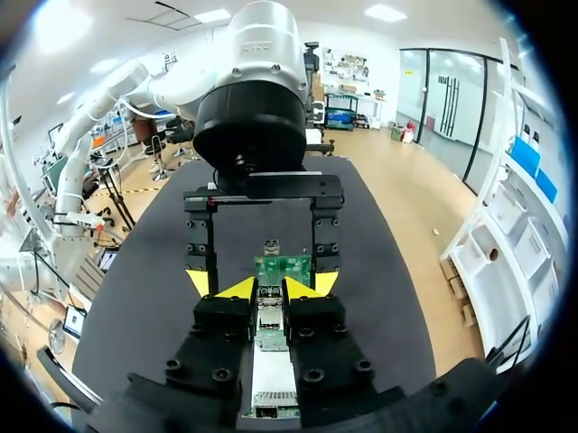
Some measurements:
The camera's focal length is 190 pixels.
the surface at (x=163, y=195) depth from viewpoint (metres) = 0.552
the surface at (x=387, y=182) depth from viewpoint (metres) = 1.880
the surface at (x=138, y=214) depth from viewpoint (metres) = 1.721
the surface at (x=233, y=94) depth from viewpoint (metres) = 0.081
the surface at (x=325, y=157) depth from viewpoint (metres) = 0.691
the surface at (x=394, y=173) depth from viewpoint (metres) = 2.034
